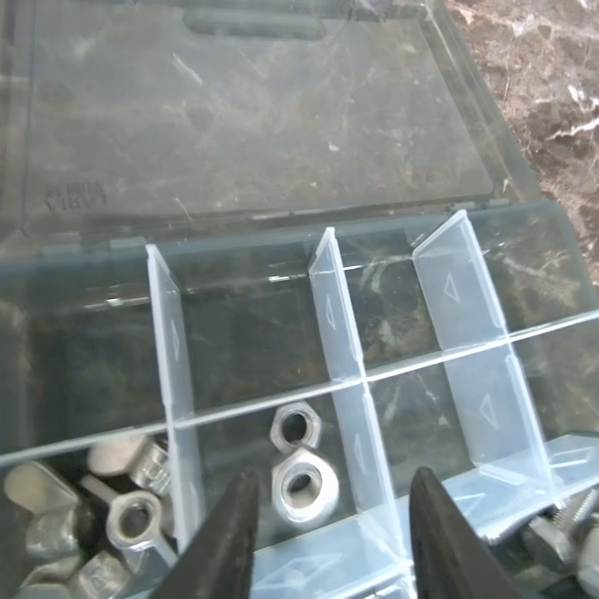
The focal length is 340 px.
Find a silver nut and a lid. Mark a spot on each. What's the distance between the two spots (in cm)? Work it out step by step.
Silver nut: pixel (304, 489), depth: about 16.7 cm
Lid: pixel (204, 117), depth: about 21.1 cm
Difference in the image plane: about 20.6 cm
Depth difference = 21.1 - 16.7 = 4.4 cm
Distance = sqrt(difference in the image plane^2 + depth difference^2) = sqrt(20.6^2 + 4.4^2) = 21.1 cm
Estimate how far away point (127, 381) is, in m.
0.165
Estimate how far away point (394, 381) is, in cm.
19.8
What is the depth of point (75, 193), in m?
0.181
